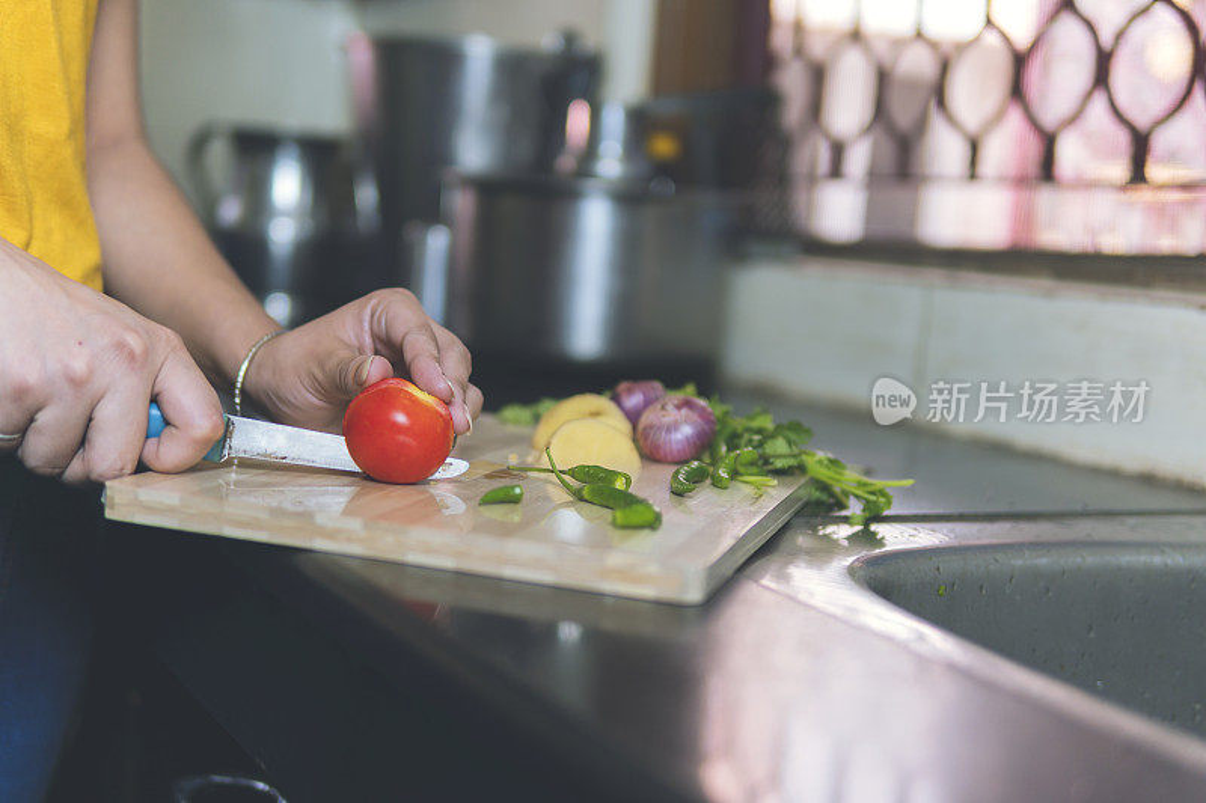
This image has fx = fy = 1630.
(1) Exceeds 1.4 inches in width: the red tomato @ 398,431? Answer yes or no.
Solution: yes
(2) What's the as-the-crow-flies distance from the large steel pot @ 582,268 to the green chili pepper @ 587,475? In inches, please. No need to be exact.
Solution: The distance is about 24 inches.
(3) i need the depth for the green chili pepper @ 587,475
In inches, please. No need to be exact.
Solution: Estimated at 37 inches.
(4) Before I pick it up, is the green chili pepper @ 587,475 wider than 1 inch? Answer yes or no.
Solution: no
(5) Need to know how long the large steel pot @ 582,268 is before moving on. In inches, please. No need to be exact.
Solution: 11 inches.
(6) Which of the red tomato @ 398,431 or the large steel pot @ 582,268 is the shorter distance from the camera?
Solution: The red tomato is closest.
